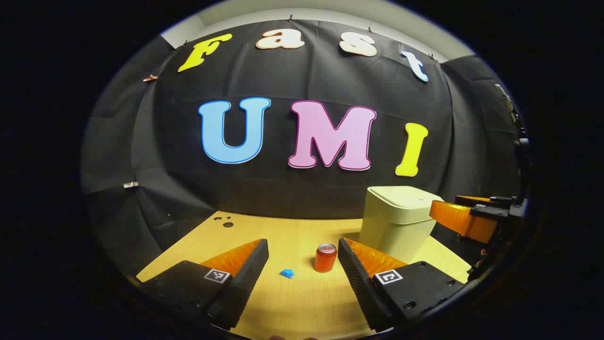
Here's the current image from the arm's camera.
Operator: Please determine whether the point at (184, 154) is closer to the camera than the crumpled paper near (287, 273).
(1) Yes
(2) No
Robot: 2
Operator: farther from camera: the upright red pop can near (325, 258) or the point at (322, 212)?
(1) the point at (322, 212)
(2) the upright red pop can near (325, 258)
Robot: 1
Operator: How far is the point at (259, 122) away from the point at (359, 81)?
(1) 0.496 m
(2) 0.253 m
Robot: 1
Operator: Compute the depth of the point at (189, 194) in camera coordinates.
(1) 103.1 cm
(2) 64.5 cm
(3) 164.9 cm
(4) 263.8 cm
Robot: 2
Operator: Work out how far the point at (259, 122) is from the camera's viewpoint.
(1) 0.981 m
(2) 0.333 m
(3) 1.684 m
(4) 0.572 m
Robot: 4
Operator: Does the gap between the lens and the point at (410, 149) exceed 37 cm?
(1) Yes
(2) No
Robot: 1
